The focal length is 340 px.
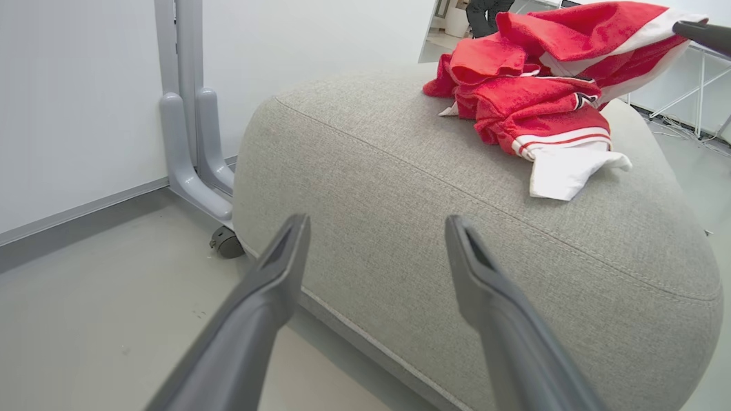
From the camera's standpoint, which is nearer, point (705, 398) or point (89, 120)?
point (89, 120)

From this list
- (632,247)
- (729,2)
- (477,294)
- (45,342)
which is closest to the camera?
(477,294)

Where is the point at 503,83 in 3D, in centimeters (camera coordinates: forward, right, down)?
(31.5, 12.9, -11.5)

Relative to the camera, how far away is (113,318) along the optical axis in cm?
44.4

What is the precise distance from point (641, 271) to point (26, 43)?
0.66 metres

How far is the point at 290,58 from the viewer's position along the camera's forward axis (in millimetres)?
731

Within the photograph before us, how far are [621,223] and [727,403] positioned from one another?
0.61 meters

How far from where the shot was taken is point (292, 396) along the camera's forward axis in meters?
0.42

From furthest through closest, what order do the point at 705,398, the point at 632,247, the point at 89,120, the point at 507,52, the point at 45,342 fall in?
the point at 705,398 > the point at 89,120 > the point at 45,342 > the point at 507,52 > the point at 632,247

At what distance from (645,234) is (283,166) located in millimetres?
348

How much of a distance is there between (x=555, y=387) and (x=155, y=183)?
0.68 m

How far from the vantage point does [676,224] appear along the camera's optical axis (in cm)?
29.4

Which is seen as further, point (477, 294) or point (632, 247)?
point (632, 247)

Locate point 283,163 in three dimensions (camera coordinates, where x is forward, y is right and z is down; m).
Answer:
(0.379, -0.090, -0.046)

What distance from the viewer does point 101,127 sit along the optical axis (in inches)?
19.03

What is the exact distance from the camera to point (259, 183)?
1.334 ft

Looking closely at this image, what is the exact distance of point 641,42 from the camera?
0.988 feet

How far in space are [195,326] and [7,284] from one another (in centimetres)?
26.6

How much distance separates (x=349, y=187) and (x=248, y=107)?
0.46 metres

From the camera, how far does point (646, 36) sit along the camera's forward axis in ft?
0.98

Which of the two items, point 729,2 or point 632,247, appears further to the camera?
point 729,2

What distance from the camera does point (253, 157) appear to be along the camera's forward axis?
0.41 meters

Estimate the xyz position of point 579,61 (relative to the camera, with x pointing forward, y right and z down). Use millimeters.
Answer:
(315, 203, -137)
